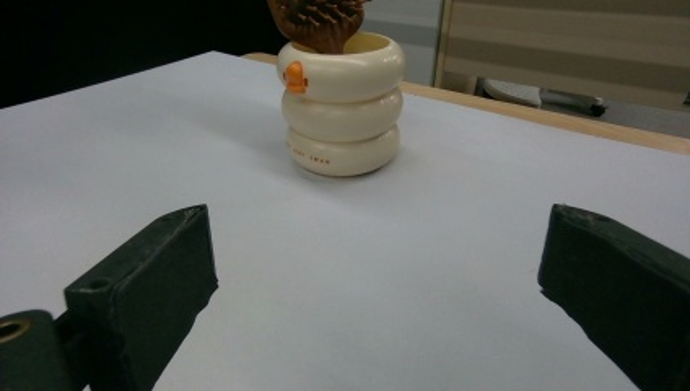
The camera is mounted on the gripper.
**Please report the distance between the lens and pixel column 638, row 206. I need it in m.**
0.268 m

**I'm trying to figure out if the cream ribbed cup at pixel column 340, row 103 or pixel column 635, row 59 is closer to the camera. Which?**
The cream ribbed cup at pixel column 340, row 103

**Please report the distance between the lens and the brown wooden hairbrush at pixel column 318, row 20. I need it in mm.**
273 mm

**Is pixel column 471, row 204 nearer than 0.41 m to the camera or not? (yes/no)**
Yes

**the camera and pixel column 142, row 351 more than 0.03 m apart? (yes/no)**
Yes

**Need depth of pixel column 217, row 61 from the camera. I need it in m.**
0.594 m

